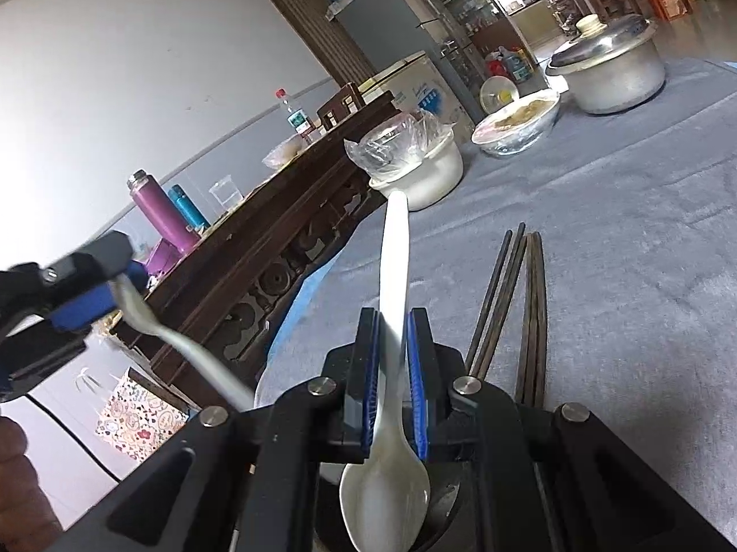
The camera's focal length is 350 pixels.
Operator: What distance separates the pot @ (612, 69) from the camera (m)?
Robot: The depth is 0.39 m.
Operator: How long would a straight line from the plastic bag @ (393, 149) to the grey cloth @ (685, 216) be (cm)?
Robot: 45 cm or so.
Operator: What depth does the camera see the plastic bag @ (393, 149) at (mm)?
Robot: That's 572 mm.
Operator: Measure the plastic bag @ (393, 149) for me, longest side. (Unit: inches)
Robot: 7 in end to end.
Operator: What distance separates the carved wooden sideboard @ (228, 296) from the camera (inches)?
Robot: Its depth is about 21 in.
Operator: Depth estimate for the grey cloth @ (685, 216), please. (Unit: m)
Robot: Approximately 0.22 m.
